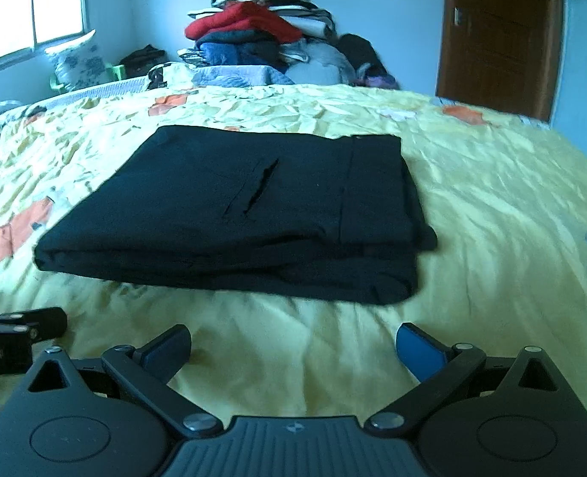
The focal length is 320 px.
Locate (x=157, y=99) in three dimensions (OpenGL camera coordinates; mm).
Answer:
(-304, 314, -624)

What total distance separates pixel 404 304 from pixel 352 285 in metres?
0.032

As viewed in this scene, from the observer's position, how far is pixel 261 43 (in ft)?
5.145

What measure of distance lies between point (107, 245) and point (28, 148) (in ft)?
1.828

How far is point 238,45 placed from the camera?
1.538m

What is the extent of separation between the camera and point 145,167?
278 millimetres

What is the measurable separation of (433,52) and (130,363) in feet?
8.165

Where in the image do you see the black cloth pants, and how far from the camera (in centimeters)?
(230, 206), 21.0 centimeters

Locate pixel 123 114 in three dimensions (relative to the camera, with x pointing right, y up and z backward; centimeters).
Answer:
(-33.8, 25.1, -54.3)

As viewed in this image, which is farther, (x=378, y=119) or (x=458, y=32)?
(x=458, y=32)

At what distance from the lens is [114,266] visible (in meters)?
0.178

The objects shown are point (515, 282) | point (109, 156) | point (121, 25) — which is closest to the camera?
point (515, 282)

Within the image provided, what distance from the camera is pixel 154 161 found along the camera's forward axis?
11.23 inches

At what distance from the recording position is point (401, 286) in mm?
167

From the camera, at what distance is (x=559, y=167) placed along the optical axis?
0.323 m

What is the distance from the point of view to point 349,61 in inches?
73.59

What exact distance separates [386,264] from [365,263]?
0.040ft

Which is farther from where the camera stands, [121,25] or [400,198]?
[121,25]
